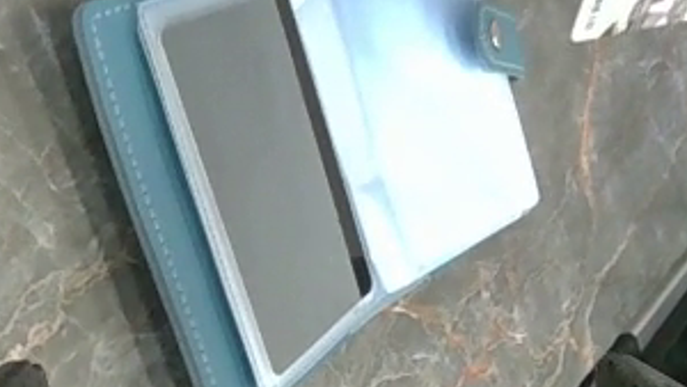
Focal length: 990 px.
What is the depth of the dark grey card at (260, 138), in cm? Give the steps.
Real size ≈ 8.4 cm
Endpoints: (219, 8), (322, 333)
Size in pixels = √((322 - 219)² + (333 - 8)²) = 341 px
Depth = focal length · real size / size in pixels = 990 · 8.4 / 341 = 24.4 cm
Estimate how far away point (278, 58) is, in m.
0.251
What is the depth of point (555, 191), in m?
0.370
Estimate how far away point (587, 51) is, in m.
0.392
